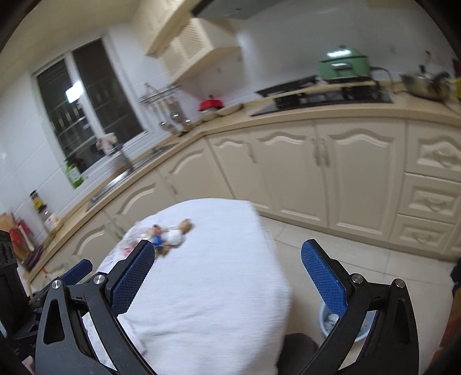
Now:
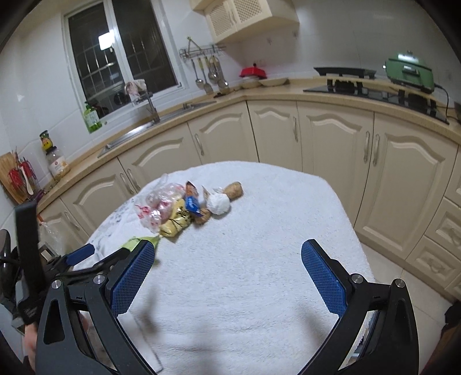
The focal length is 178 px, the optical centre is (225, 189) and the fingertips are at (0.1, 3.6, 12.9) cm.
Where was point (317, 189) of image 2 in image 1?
[243, 212]
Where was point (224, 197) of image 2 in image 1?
[177, 232]
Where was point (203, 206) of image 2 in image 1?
[165, 240]
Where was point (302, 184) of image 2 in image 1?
[234, 210]
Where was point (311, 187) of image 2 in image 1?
[240, 211]
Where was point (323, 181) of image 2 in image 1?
[247, 205]
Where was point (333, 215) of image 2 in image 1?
[251, 232]
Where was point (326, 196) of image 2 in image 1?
[246, 217]
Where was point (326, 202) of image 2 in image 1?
[246, 222]
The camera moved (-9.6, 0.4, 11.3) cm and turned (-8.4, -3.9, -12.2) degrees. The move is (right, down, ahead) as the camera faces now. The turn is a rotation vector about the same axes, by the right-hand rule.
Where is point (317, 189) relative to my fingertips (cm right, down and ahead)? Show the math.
Same point in image 1: (243, 212)
Lens distortion: too large to triangulate
Estimated depth ~ 27.4 cm
Right of the camera ~ 15.7 cm
Down from the camera ~ 0.0 cm
From the fingertips = (right, down, depth) - fingertips = (15.7, 0.0, 27.4) - (0.1, 3.6, 12.9) = (15.6, -3.6, 14.5) cm
Between the fingers? no
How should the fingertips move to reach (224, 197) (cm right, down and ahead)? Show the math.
Same point in image 1: (177, 232)
Lens distortion: too large to triangulate
Estimated depth ~ 30.1 cm
Right of the camera = (x - centre x) * depth / focal length = (224 - 225) * 30.1 / 178 = -0.2 cm
Down from the camera = (y - centre y) * depth / focal length = (197 - 189) * 30.1 / 178 = 1.4 cm
From the fingertips = (right, down, depth) - fingertips = (-0.2, 1.4, 30.1) - (0.1, 3.6, 12.9) = (-0.3, -2.2, 17.2) cm
Between the fingers? no
